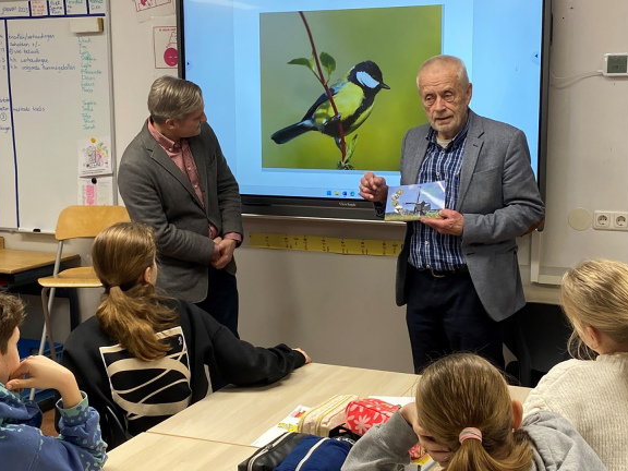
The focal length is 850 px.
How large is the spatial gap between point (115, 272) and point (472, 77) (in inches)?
76.9

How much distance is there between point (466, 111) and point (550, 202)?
2.54 ft

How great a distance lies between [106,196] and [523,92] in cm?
233

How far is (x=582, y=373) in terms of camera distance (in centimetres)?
183

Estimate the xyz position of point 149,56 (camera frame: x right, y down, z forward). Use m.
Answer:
(-0.86, -0.94, 4.42)

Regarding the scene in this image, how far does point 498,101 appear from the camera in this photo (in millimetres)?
3624

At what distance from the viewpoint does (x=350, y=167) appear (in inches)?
157

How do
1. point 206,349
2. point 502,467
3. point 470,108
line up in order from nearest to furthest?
point 502,467
point 206,349
point 470,108

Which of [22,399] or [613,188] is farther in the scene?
[613,188]

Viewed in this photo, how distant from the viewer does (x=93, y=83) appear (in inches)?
181

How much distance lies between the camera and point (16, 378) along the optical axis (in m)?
1.73

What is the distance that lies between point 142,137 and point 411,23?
129cm

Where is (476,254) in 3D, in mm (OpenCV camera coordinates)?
(587, 69, 3082)

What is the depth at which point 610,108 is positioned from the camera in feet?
11.7

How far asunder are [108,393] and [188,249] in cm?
113

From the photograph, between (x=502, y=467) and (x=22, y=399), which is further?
(x=22, y=399)

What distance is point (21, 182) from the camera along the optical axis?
4.89 metres

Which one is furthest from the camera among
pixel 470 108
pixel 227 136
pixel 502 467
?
pixel 227 136

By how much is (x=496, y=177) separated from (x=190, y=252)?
1209 mm

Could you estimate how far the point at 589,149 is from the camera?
3.61m

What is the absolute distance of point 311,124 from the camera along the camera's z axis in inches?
159

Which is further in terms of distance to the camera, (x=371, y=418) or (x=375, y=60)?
(x=375, y=60)

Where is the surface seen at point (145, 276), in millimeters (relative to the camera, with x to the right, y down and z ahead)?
(-477, 116, 2390)
